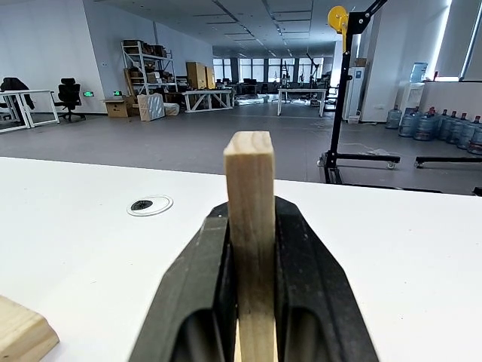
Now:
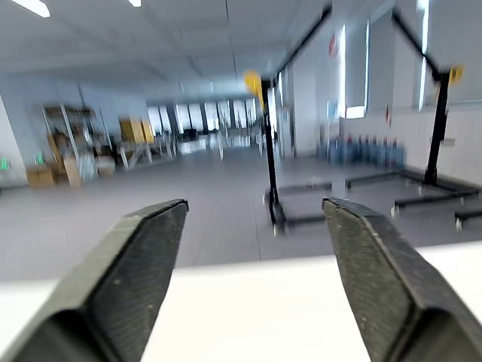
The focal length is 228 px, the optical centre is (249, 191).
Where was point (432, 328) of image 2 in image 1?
on the gripper
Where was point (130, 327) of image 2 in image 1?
on the gripper
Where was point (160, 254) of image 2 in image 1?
on the gripper
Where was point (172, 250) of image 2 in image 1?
on the gripper
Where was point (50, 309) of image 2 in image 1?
on the gripper
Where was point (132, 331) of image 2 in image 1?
on the gripper
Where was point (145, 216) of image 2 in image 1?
on the gripper
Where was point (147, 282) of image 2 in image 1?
on the gripper
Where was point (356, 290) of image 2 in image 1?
on the gripper
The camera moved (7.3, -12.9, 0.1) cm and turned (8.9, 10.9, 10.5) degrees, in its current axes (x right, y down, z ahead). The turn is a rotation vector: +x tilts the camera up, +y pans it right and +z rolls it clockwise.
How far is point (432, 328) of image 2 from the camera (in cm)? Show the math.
Same point in image 1: it moves with the camera, so can't triangulate
Depth ≈ 5.0 cm
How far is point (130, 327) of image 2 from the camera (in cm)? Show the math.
Same point in image 1: it moves with the camera, so can't triangulate
Depth ≈ 6.2 cm
